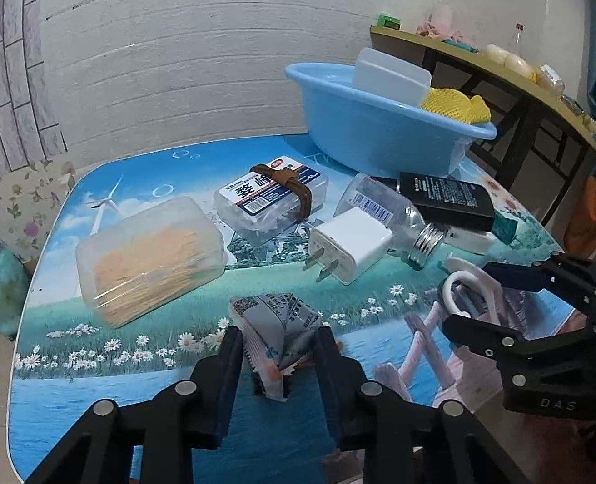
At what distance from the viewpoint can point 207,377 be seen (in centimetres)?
8.0

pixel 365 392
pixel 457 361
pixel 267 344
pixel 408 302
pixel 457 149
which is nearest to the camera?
pixel 365 392

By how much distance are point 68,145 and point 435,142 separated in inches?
32.70

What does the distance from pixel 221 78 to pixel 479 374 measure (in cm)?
77.3

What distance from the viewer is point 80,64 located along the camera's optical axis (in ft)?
1.366

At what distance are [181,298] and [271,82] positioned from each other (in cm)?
71.0

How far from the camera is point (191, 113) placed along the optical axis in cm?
65.6

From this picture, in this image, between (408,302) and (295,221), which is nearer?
(408,302)

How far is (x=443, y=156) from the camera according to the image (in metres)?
0.242

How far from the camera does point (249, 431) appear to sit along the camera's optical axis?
108 mm

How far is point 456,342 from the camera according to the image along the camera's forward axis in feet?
0.486

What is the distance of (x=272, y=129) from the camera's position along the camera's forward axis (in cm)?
78.9

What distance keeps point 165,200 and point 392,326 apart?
0.214 meters

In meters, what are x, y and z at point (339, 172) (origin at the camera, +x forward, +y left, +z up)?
(0.290, -0.044, 0.074)

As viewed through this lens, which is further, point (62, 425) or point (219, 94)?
point (219, 94)

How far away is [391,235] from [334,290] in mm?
55

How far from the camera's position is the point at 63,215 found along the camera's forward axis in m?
0.209

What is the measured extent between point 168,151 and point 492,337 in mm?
364

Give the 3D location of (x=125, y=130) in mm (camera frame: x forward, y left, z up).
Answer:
(602, 453, 312)

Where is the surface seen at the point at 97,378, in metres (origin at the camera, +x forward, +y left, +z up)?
(0.112, 0.111, -0.075)

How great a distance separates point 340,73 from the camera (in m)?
0.361

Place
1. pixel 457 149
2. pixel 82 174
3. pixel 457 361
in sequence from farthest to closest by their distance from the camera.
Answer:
pixel 82 174 → pixel 457 149 → pixel 457 361

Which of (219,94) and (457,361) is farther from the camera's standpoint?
(219,94)
